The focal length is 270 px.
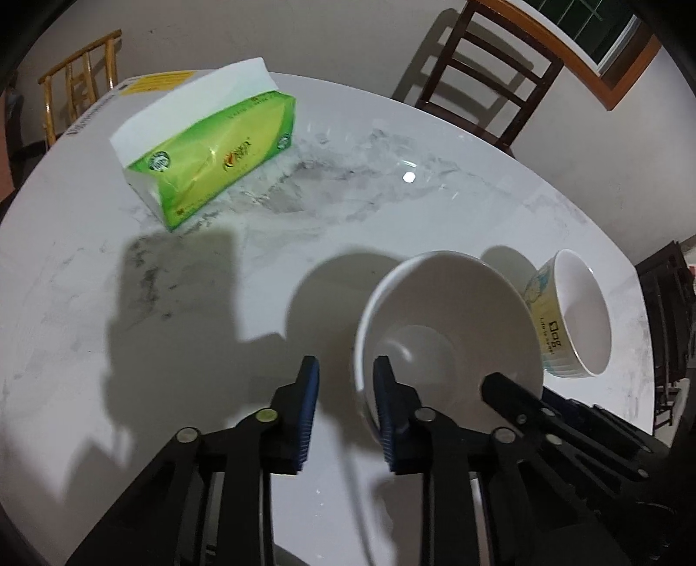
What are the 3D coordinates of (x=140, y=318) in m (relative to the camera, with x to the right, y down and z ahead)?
(-0.138, 0.015, 0.140)

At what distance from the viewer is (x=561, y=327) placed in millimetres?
142

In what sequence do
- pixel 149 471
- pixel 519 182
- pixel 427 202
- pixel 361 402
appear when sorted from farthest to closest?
pixel 519 182 > pixel 427 202 > pixel 361 402 > pixel 149 471

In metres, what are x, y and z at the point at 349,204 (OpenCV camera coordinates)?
(0.002, -0.074, 0.209)

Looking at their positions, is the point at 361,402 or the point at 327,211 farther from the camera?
the point at 327,211

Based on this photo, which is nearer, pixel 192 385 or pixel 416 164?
pixel 192 385

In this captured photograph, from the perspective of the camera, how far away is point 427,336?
6.68 inches

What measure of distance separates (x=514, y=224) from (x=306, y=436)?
1.010ft

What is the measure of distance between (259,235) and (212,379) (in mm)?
103

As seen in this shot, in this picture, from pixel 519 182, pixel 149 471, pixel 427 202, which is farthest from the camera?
pixel 519 182

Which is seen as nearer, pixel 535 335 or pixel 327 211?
pixel 535 335

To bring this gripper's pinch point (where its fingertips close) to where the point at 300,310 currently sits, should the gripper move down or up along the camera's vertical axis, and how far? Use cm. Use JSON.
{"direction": "up", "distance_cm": 2.5}

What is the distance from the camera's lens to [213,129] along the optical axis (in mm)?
138

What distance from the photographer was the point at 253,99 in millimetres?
150

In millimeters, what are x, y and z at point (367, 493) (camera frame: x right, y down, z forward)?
(13, 123, 134)

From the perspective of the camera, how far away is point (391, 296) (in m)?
0.130

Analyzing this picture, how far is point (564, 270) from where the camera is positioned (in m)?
0.189

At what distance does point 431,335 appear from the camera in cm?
17.0

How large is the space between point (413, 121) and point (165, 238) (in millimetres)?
320

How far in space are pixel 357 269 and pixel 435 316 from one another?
0.207 feet

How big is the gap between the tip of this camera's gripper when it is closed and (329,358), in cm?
3.3

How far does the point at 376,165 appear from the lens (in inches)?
9.30

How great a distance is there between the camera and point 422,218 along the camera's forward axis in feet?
0.732

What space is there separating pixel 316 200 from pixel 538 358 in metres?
0.194

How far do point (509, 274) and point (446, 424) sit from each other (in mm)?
212

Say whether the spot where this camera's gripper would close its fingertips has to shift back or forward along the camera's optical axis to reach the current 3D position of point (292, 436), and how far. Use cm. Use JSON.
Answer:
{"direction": "back", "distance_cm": 5.9}

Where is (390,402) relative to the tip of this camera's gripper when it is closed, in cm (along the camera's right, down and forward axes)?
(1.5, 0.1, -4.6)
